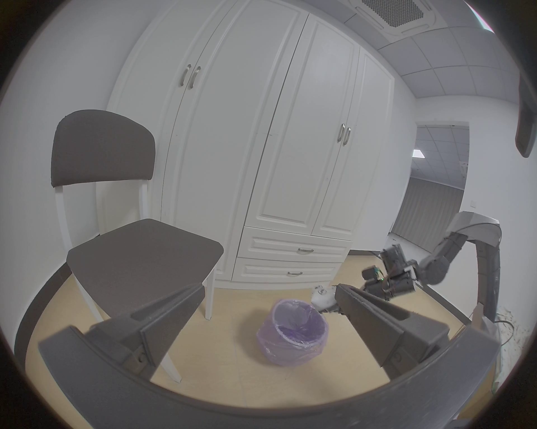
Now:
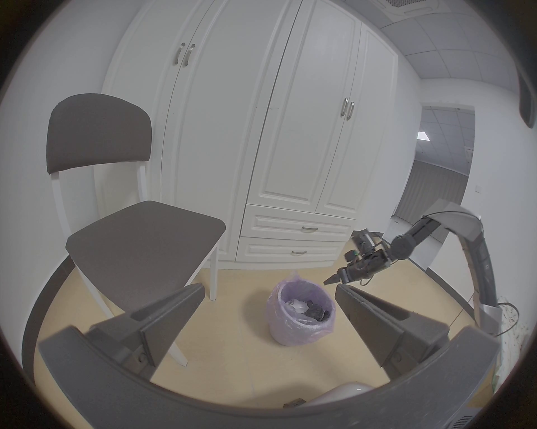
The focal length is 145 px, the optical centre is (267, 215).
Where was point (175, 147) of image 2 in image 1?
[177, 168]
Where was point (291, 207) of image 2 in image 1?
[287, 230]
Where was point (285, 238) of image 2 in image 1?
[281, 260]
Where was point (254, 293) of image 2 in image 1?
[249, 313]
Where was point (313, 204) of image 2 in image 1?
[310, 227]
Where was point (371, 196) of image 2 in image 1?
[367, 215]
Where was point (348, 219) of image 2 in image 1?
[344, 241]
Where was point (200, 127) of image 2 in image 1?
[202, 150]
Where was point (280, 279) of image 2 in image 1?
[275, 299]
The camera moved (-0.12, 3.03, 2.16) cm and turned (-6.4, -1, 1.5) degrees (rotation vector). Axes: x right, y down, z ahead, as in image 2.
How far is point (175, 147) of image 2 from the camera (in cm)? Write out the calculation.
Match in image 1: (177, 168)
Lens distortion: too large to triangulate
Depth by eye ≈ 49.9 cm
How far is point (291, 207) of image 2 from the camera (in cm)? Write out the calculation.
Match in image 1: (287, 230)
Lens distortion: small
With the camera's turn undone = (287, 230) rotated by (6.4, 1, -1.5) degrees = (290, 213)
Disparity in y = 213 - 207 = 6 px, too small to triangulate
Depth by eye ≈ 76.2 cm
